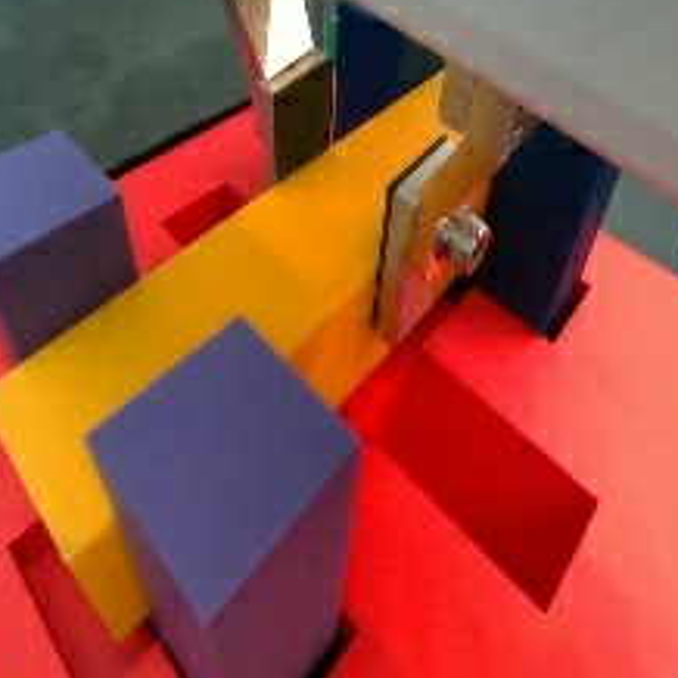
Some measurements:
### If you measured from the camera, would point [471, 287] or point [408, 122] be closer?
point [408, 122]

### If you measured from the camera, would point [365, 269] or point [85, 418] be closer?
point [85, 418]

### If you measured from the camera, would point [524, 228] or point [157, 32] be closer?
point [524, 228]

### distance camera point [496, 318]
roughly 175 millimeters

